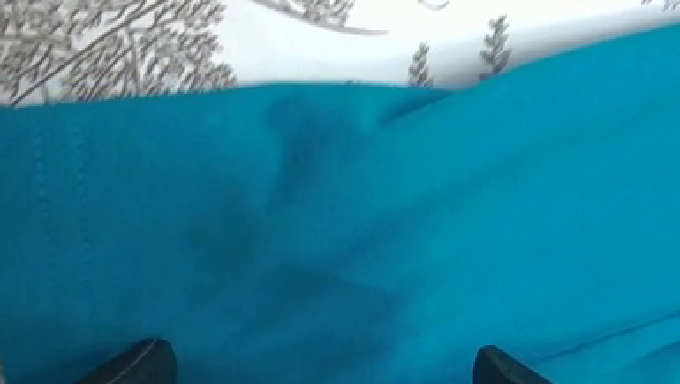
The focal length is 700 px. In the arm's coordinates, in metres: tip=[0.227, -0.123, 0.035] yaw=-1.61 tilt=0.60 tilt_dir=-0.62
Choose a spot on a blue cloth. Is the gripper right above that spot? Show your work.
Blue cloth: at (657, 213)
Spot straight below the gripper: (292, 327)
Gap right in the image ≈ 0.103 m
Gap up in the image ≈ 0.019 m
Image right, in the arm's axes = (cos(yaw), sin(yaw)) = (cos(-1.61), sin(-1.61)) = (-0.039, -0.999)
Image up, in the arm's axes = (-sin(yaw), cos(yaw)) = (0.999, -0.039)
Move = gap right × image right + gap up × image up = 0.103 × (-0.039, -0.999) + 0.019 × (0.999, -0.039) = (0.015, -0.104) m
Goal = tip + move = (0.227, -0.123) + (0.015, -0.104) = (0.242, -0.227) m
Distance to move = √(0.015² + (-0.104)²) = 0.105 m
Lined up (within 0.02 m)? 0.105 ≥ 0.02, so no
